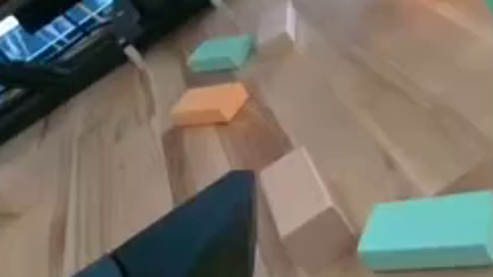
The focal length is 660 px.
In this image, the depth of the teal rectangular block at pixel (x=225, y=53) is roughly 57.4 centimeters.
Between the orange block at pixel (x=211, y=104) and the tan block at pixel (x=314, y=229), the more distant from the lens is the orange block.
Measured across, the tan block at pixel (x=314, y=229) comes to 3.0 centimeters.
